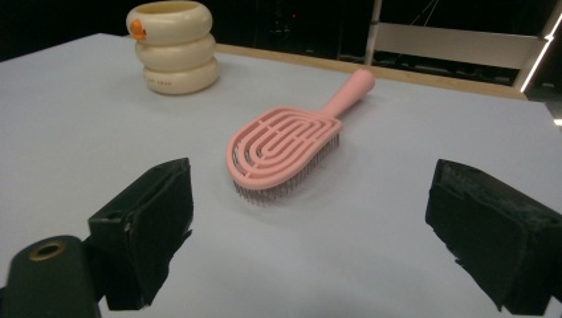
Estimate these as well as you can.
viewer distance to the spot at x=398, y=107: 34.6 centimetres
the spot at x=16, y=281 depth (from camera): 5.1 centimetres
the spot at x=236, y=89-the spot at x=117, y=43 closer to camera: The spot at x=236, y=89
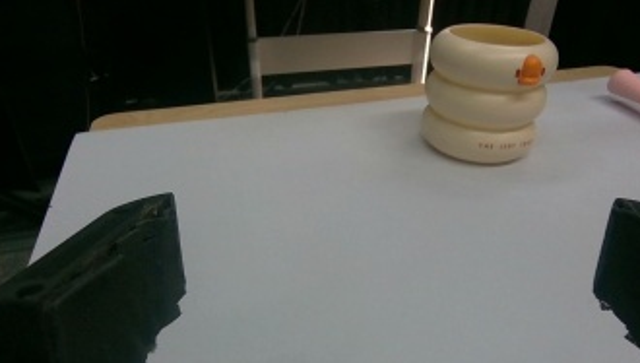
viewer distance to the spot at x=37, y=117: 133.5 centimetres
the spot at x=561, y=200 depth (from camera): 30.8 centimetres
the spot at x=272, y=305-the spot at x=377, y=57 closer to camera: The spot at x=272, y=305
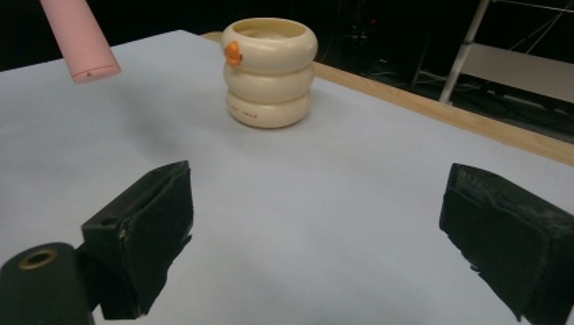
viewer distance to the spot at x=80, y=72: 20.3 centimetres
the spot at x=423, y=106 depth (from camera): 44.1 centimetres
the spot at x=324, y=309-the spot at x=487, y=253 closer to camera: The spot at x=487, y=253
